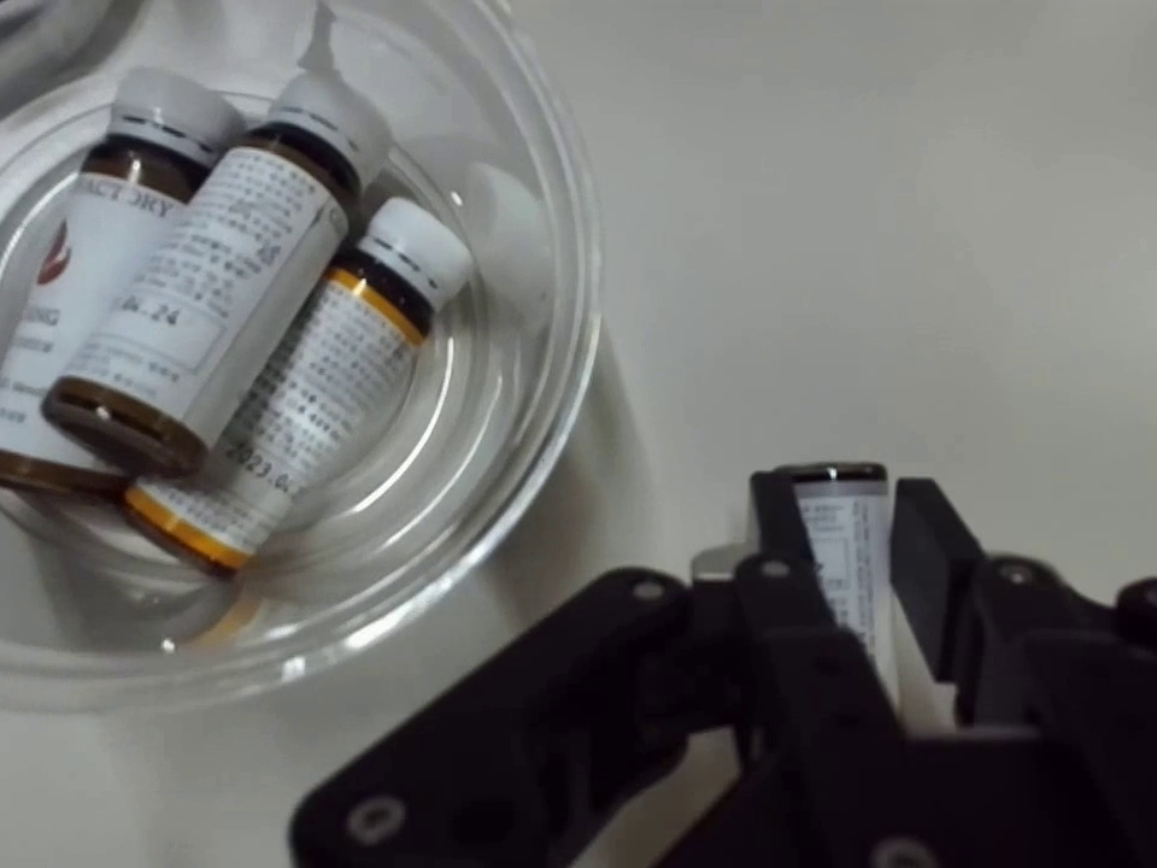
(1) How long would the whitish-labelled bottle located at [162, 371] be if I held it up to a ruler?
Solution: ~0.081m
(2) From the camera's point of view, is the small white-labelled bottle located at [333, 377] or the whitish-labelled bottle located at [162, 371] farther away?
Solution: the small white-labelled bottle
